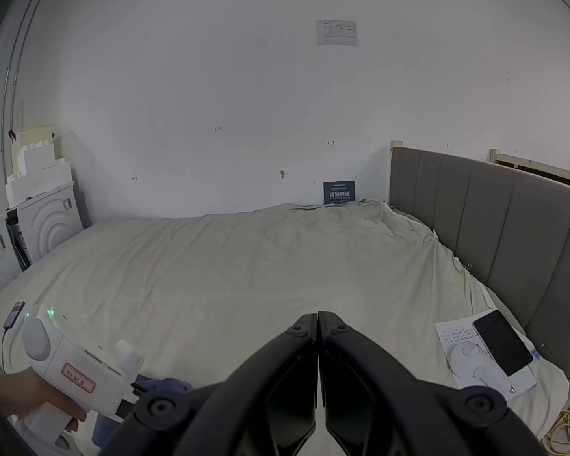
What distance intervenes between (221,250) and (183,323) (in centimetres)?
35.0

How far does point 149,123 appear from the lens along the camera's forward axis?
3.692 ft

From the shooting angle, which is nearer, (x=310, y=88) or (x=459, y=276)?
(x=459, y=276)

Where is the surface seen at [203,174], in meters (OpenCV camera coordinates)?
(-0.481, -0.303, 1.231)

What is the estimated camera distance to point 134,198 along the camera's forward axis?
1.314 metres

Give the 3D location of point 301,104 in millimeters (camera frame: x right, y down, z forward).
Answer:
(69, -646, 1056)

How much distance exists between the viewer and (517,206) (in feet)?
0.927

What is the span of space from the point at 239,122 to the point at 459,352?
127.5 centimetres

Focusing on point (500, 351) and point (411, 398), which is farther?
point (500, 351)

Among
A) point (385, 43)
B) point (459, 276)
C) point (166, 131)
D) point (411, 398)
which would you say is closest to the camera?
point (411, 398)

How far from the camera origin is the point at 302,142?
1.137m

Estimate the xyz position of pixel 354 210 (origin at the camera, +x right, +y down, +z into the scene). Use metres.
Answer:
(0.332, -0.085, 1.039)

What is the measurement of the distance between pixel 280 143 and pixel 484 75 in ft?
4.823

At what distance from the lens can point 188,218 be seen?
1204 millimetres

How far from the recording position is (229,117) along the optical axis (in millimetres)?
1103

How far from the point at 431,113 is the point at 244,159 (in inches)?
44.57

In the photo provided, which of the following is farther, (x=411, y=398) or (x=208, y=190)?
(x=208, y=190)

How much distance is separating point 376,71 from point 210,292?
128.0cm

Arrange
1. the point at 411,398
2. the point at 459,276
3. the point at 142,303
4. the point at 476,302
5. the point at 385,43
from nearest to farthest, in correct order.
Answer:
1. the point at 411,398
2. the point at 476,302
3. the point at 459,276
4. the point at 142,303
5. the point at 385,43

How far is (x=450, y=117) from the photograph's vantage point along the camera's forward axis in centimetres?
99.1

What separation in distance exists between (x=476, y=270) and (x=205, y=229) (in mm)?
1048

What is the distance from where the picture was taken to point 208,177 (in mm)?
1238

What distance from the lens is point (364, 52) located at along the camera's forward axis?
0.908m
